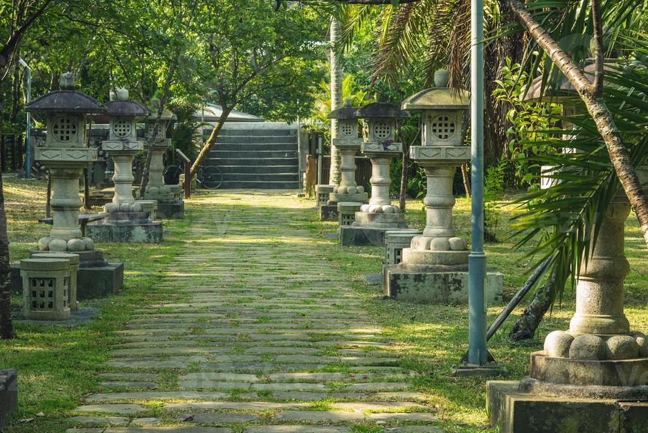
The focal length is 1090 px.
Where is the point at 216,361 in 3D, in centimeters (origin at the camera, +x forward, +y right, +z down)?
(853, -85, 114)

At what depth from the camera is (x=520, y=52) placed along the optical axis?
14026mm

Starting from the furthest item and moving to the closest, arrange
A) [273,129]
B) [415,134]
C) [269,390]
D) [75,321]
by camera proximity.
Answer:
1. [273,129]
2. [415,134]
3. [75,321]
4. [269,390]

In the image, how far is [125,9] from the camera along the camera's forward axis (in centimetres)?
1001

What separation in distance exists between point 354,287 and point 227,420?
6.58 meters

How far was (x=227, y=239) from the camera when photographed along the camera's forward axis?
1891 centimetres

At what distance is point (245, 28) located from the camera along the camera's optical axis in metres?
23.8

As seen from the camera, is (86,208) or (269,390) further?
(86,208)

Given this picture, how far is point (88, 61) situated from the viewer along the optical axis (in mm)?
20392

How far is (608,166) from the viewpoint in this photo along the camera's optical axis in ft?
16.5

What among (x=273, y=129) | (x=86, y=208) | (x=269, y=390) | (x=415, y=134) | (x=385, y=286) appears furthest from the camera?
(x=273, y=129)

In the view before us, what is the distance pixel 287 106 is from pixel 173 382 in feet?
78.4

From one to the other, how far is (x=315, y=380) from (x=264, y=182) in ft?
86.3

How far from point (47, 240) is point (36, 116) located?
523 centimetres

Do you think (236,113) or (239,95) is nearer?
(239,95)

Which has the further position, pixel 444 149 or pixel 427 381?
pixel 444 149

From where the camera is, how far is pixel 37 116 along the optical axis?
16801mm

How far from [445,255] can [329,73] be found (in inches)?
916

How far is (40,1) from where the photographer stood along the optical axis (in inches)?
374

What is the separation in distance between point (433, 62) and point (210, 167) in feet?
65.3

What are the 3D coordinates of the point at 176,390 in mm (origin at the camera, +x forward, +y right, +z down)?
(7474, -1019, 1205)

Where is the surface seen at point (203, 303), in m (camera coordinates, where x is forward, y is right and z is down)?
(11.67, -1.30, 0.93)

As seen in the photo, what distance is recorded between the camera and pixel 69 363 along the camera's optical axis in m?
8.27
